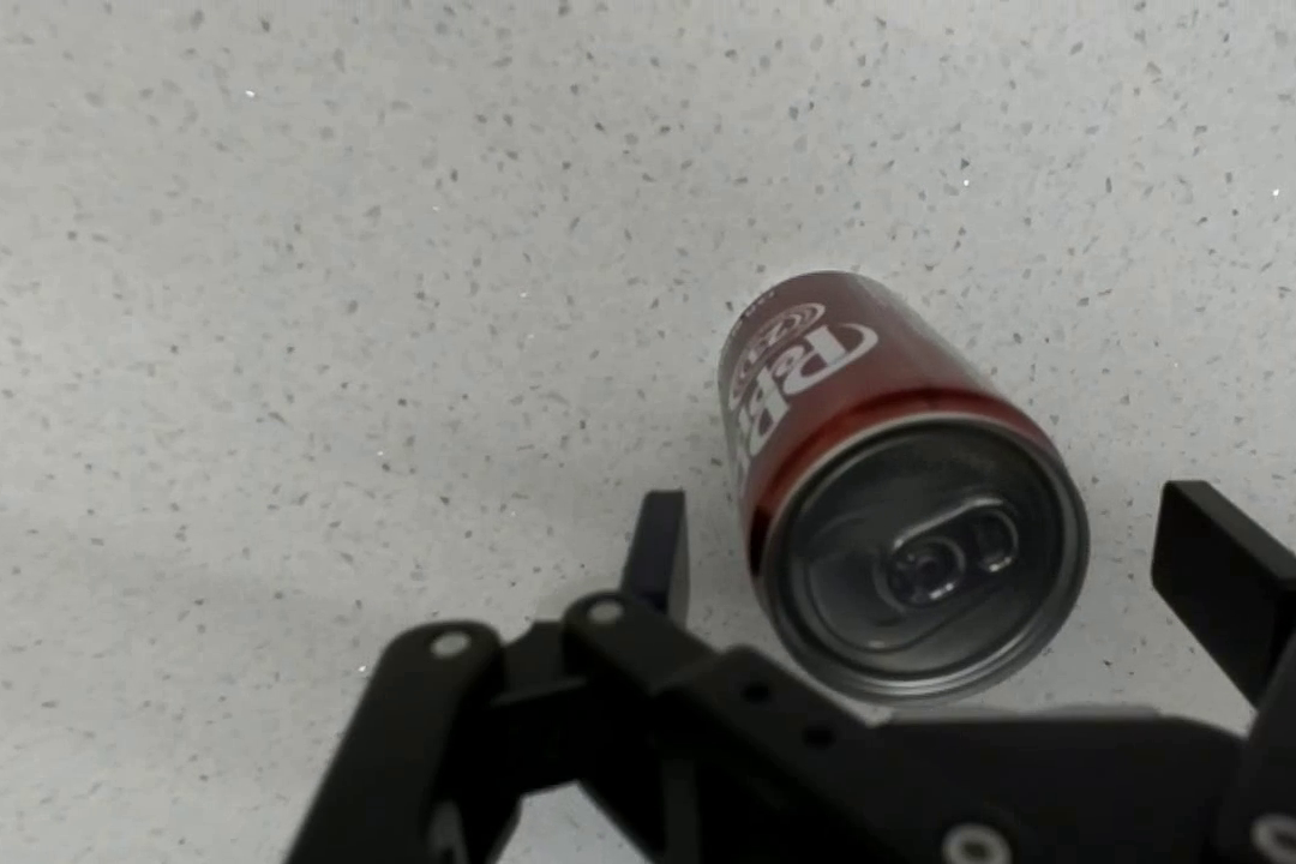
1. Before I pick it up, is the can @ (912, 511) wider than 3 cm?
Yes.
